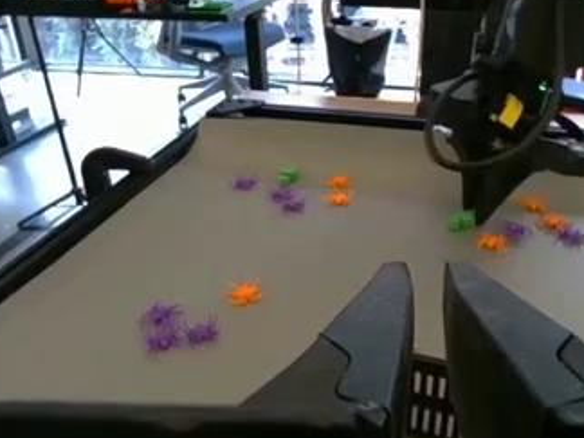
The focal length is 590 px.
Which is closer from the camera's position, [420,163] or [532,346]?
[532,346]

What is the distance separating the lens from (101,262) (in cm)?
53.6

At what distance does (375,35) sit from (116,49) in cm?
151.8

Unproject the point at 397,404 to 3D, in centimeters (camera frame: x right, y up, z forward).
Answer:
(1.3, -2.2, 6.9)

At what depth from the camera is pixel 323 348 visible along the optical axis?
0.237ft

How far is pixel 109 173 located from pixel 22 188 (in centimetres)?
220.1

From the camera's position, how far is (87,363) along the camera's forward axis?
0.430 metres

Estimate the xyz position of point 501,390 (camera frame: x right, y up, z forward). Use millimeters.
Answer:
(24, -20, 65)

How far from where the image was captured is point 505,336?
72 millimetres

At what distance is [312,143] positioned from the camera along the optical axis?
714 millimetres

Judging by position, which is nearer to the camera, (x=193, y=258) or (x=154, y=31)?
(x=193, y=258)

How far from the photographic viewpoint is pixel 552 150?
18.04 inches

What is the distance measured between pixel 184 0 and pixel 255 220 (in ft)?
5.717

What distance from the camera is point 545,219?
1.802ft

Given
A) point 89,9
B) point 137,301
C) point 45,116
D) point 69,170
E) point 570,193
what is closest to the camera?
point 137,301

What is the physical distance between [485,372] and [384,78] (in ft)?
10.623

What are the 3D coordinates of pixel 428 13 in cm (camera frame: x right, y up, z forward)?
(26.3, 39.6, 108.8)

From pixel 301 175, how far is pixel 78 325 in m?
0.294

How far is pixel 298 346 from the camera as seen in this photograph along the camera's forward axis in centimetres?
42.8

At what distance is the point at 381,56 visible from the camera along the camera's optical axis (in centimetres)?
311.7

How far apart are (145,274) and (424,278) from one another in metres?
0.237

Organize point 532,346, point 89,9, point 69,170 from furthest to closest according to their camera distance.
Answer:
point 69,170 > point 89,9 > point 532,346

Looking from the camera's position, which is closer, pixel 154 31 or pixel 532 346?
pixel 532 346
